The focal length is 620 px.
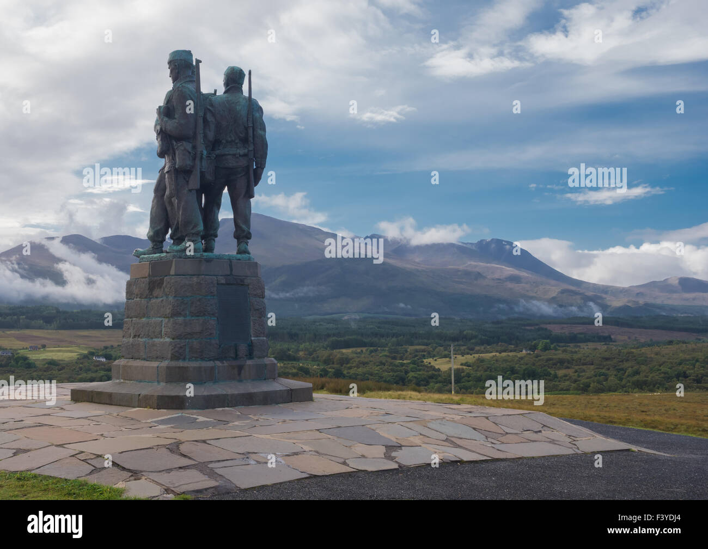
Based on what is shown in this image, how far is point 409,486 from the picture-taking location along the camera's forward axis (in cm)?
604

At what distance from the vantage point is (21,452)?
6828 millimetres

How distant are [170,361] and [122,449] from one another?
3.78 m

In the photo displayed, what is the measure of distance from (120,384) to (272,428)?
392 centimetres

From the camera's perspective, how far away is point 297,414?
9.58 m

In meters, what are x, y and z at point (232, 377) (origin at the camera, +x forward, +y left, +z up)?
(10.80, 2.10, -1.78)

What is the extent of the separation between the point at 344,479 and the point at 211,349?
206 inches

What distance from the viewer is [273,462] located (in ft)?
21.5

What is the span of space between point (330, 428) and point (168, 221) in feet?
20.2

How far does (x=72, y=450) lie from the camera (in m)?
6.89

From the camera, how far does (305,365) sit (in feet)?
124

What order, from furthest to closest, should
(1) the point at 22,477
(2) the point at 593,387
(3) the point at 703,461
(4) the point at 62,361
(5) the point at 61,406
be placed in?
(2) the point at 593,387 → (4) the point at 62,361 → (5) the point at 61,406 → (3) the point at 703,461 → (1) the point at 22,477

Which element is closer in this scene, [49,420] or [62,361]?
[49,420]

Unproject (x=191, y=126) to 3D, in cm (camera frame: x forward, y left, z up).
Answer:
(1147, 298, 272)

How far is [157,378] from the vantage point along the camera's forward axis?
414 inches

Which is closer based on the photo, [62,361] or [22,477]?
[22,477]

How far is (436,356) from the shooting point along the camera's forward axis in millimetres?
70188

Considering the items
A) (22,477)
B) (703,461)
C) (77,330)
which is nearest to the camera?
(22,477)

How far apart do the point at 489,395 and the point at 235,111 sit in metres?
9.96

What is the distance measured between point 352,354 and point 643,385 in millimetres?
33596

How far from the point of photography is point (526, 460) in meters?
7.59

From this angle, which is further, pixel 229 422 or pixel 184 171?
pixel 184 171

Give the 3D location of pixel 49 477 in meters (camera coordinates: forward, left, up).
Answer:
(5.89, 2.87, -1.91)
